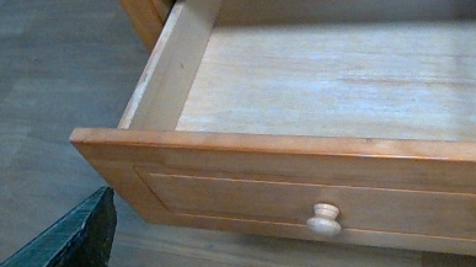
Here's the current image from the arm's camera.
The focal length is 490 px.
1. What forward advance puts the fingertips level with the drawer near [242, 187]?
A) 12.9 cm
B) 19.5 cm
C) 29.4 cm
B
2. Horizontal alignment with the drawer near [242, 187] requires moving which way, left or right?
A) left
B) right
A
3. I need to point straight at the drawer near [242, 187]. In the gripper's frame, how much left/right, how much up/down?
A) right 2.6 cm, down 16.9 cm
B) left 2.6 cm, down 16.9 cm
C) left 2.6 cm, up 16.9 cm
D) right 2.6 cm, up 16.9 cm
B
